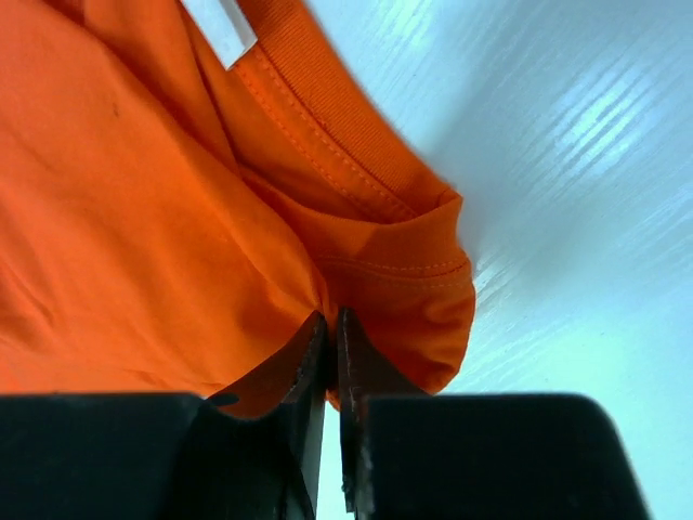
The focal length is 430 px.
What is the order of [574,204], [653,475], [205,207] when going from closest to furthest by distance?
[653,475] → [574,204] → [205,207]

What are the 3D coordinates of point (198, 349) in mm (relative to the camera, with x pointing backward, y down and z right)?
(-172, 35, -60)

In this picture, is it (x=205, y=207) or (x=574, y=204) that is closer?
(x=574, y=204)

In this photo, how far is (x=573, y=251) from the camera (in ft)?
0.461

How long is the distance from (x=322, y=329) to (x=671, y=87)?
0.118 meters

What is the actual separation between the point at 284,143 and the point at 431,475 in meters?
0.123

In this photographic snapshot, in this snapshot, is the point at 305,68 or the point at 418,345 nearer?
the point at 305,68

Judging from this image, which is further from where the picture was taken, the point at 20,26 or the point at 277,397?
the point at 20,26

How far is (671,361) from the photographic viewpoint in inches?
5.91

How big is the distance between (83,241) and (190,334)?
5.6cm

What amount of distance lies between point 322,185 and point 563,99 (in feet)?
0.250

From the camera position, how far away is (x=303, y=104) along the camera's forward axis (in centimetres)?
13.4

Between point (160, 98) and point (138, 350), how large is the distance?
0.105m

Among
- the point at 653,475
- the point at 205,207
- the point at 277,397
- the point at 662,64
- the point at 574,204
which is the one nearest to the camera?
the point at 653,475

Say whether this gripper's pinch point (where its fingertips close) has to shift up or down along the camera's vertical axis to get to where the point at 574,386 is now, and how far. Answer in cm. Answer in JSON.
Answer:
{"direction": "down", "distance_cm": 2.9}

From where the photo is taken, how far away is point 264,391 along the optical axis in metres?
0.080

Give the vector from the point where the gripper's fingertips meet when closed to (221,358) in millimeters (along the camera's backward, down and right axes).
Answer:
(-20, 18, -45)

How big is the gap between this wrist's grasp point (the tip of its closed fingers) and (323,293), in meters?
0.010

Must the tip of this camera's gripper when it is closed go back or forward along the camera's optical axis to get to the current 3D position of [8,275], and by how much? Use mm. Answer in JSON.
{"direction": "forward", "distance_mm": 38}

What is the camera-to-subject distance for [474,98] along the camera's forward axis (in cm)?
12.6

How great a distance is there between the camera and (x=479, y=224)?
5.65 inches

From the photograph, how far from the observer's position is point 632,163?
0.406 ft

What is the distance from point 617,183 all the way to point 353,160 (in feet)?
0.264

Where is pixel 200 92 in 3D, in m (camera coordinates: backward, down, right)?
(-0.133, -0.053, -0.046)

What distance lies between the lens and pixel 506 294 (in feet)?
0.503

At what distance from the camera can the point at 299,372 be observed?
0.098 m

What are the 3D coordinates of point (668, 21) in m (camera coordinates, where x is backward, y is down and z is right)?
(-0.107, -0.061, 0.081)
